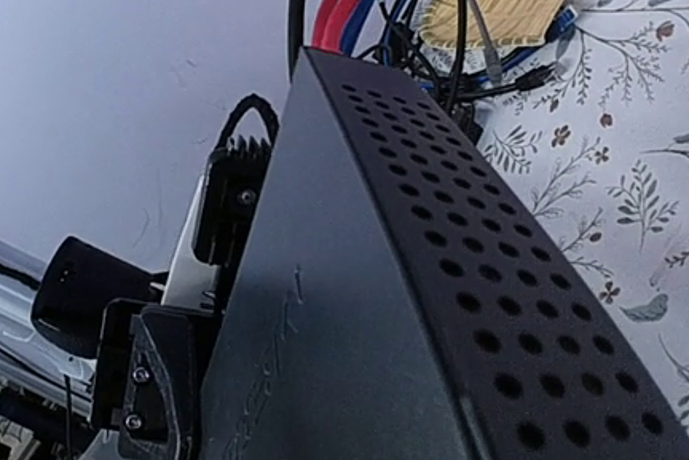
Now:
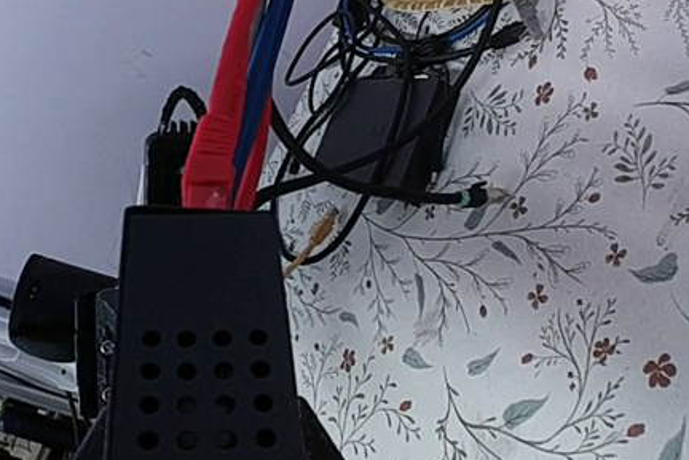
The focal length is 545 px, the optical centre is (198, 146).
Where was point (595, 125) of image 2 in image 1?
[605, 168]
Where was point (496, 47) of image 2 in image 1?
[522, 89]
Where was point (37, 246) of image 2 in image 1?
[59, 236]
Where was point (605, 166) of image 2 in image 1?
[609, 208]
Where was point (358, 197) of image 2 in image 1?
hidden
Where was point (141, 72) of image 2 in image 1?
[183, 81]
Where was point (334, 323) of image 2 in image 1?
hidden
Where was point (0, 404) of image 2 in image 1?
out of view
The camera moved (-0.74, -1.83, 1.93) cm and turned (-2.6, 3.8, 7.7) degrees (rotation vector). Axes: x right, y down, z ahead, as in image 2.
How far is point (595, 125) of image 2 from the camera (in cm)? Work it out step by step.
Same point in image 1: (605, 168)
Lens distortion: too large to triangulate
Depth by eye ≈ 26.2 cm
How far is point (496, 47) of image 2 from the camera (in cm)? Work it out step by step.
Same point in image 1: (522, 89)
Lens distortion: too large to triangulate
Depth by eye ≈ 36.6 cm
